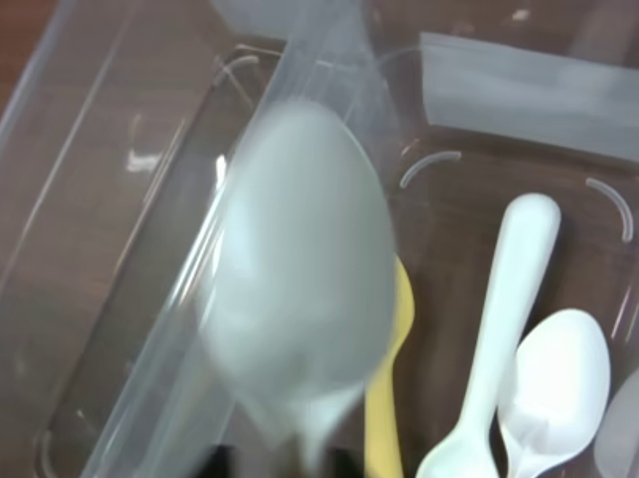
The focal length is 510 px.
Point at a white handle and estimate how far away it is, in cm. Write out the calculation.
Pixel: (529, 227)
Opposite edges: (478, 431), (538, 194)
Apparent span = sqrt((538 - 478)**2 + (431 - 194)**2) = 244 px
True span ~ 10.3 cm
Depth = focal length * true span / apparent span = 510 * 10.3 / 244 = 21.5 cm
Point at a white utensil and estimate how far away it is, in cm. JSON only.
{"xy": [554, 399], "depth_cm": 19.3}
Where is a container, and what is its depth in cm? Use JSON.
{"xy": [52, 412], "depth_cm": 31.2}
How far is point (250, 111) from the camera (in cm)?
29.9
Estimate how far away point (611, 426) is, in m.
0.199
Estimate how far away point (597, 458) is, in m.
0.199
